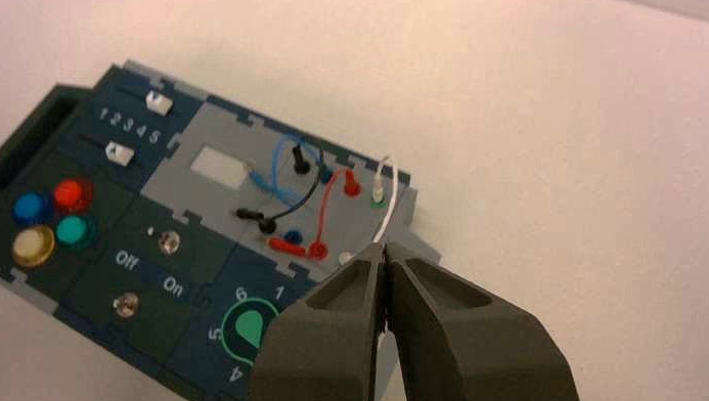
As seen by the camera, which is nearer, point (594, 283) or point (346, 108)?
point (594, 283)

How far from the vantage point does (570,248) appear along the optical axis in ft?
1.324

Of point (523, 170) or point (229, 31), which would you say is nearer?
point (523, 170)

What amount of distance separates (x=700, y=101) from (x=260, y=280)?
0.484 m

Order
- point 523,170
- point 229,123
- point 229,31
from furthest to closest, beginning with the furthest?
point 229,31 → point 523,170 → point 229,123

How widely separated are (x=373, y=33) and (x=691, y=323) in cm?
43.1

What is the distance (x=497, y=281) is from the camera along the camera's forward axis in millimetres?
397

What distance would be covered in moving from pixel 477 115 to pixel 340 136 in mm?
149

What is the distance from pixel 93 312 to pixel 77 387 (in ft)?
0.378

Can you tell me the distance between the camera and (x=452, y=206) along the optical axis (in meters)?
0.427

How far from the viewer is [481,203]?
42.6 cm

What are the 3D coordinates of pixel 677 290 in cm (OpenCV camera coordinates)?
(28.7, 7.9, 38.3)

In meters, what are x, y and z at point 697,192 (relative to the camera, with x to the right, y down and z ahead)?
(0.333, -0.008, 0.414)

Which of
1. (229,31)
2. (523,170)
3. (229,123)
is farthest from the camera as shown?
(229,31)

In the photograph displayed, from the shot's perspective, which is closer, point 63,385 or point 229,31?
point 63,385

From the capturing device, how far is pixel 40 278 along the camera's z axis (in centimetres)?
33.9

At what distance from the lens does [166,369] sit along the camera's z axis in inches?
12.13

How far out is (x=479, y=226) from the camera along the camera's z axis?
0.417 meters

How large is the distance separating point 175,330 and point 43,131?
239 mm

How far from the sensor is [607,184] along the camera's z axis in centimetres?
42.4

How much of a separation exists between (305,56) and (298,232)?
0.855ft

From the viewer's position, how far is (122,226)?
1.148 ft

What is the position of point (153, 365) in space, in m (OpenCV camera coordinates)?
(-0.140, 0.115, 0.310)
